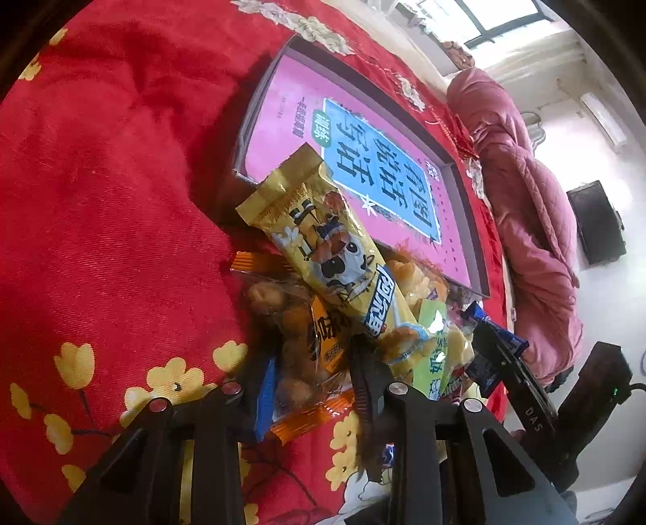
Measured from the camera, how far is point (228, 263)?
0.351ft

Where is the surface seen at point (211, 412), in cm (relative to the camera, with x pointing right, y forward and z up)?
(-3.2, 6.3, -4.1)

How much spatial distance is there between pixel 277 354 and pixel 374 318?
0.043 metres

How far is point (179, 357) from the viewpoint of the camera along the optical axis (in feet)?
0.271

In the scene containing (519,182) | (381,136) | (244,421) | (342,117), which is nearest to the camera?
(244,421)

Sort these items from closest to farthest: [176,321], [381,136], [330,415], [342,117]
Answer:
[176,321] → [330,415] → [342,117] → [381,136]

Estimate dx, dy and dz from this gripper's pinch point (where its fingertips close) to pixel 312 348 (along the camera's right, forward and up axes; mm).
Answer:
(-2, -33, 6)

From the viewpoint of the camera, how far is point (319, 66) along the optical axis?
0.202 meters

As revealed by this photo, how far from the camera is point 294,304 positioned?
0.102m

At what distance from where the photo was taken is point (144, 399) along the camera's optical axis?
0.221 feet

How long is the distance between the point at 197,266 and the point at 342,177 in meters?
0.129

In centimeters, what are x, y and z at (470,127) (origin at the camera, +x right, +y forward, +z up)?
(49.4, 58.8, 48.2)

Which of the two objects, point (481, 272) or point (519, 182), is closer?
point (481, 272)

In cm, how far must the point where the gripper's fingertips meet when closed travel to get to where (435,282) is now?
8.5

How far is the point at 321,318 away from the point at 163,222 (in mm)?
78

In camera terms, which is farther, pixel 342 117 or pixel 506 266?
pixel 506 266

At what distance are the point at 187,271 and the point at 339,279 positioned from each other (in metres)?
0.062

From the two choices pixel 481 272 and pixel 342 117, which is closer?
pixel 342 117

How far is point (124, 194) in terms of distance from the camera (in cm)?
7.7

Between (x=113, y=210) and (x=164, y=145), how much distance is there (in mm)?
52

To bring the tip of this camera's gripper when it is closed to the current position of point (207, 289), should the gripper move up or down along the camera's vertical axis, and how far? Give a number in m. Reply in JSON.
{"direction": "up", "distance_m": 0.029}

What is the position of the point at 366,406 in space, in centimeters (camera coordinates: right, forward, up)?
(1.6, 7.1, -4.2)

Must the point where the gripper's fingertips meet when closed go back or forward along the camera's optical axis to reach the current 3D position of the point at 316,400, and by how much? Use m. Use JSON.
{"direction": "back", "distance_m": 0.025}

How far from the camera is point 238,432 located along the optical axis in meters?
0.061

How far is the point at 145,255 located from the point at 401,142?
1.017 ft

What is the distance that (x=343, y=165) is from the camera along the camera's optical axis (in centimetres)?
18.4

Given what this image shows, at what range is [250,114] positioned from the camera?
104 mm
